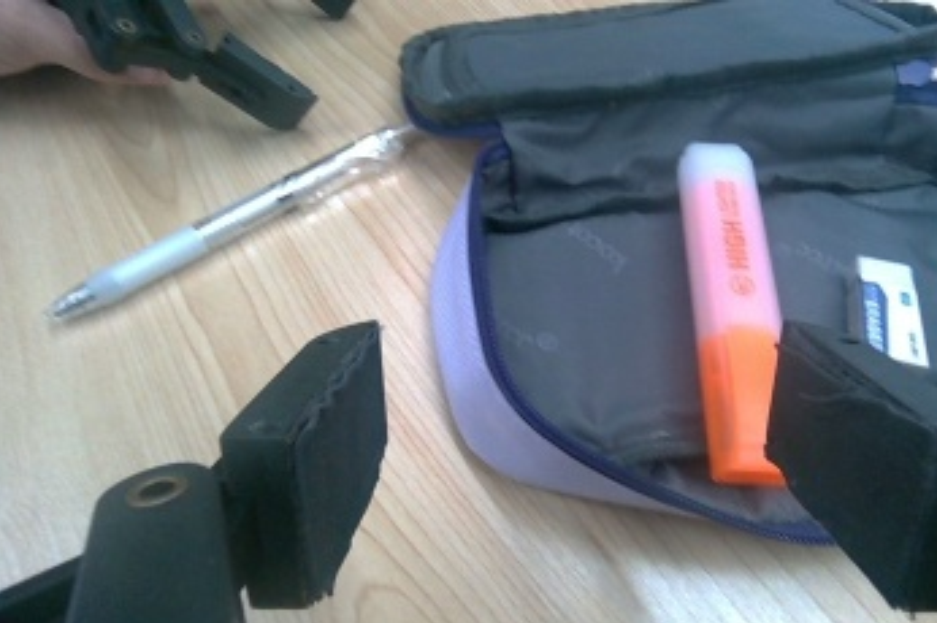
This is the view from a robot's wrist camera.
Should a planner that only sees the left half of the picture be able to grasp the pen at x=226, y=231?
yes
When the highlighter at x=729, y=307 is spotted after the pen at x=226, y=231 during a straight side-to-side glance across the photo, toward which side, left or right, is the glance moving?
right
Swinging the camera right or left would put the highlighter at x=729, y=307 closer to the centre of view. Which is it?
right
